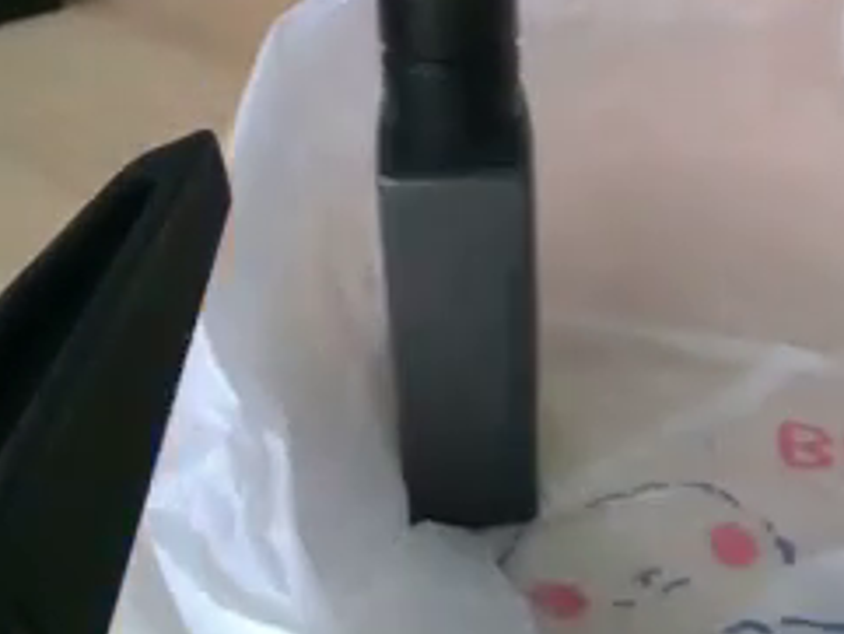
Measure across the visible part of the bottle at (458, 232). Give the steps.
Actual size ≈ 3.1 cm
Opposite edges: (383, 235), (534, 230)
Size in the image = √((534 - 383)² + (235 - 230)²) = 151 px
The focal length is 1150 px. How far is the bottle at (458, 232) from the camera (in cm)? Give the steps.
Depth = focal length × actual size / size in the image = 1150 × 3.1 / 151 = 23.6 cm
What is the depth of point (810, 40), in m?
0.375
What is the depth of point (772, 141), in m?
0.378
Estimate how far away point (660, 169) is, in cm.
38.2
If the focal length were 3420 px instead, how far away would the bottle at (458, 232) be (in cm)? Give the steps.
Depth = focal length × actual size / size in the image = 3420 × 3.1 / 151 = 70.2 cm
